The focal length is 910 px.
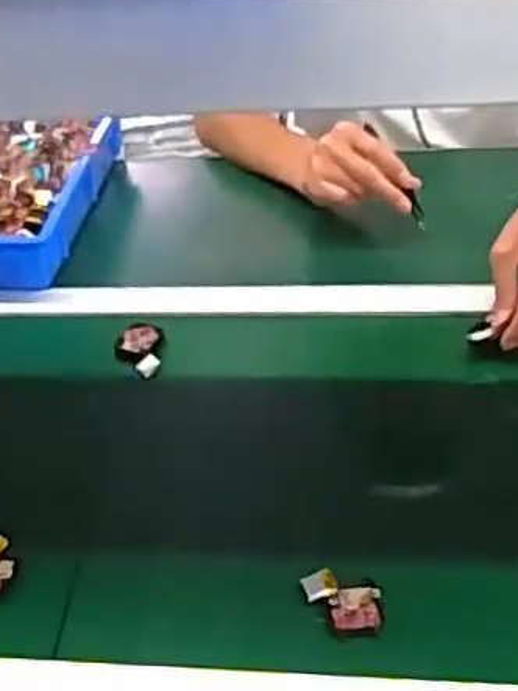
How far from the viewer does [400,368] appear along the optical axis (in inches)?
33.67

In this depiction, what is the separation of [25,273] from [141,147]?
521 millimetres

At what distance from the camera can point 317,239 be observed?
103.5cm

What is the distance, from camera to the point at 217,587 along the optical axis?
0.607 metres

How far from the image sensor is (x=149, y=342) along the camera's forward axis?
82.5 cm

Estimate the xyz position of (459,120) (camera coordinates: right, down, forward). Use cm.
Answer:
(23.4, -25.8, 113.2)

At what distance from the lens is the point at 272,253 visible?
3.375 feet

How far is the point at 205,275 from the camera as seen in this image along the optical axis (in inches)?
40.71

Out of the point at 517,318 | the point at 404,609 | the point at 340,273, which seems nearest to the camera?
the point at 404,609

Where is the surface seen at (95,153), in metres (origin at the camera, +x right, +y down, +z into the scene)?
(-0.175, -0.202, 1.019)

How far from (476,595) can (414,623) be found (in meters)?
0.050

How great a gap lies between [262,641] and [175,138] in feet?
3.104

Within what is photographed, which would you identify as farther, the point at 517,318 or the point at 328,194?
the point at 328,194

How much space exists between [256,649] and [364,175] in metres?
0.492

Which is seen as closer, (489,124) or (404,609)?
(404,609)

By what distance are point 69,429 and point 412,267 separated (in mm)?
454

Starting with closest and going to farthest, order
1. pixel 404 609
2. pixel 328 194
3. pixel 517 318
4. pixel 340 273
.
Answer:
pixel 404 609 → pixel 517 318 → pixel 328 194 → pixel 340 273

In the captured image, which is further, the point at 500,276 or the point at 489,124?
the point at 489,124

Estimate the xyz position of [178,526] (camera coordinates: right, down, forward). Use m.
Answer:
(-0.056, 0.127, 0.628)

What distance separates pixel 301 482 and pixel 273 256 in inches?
11.27

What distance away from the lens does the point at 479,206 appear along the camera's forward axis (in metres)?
1.138

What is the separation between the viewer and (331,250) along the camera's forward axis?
103.9 centimetres

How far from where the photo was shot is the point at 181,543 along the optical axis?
2.049 feet
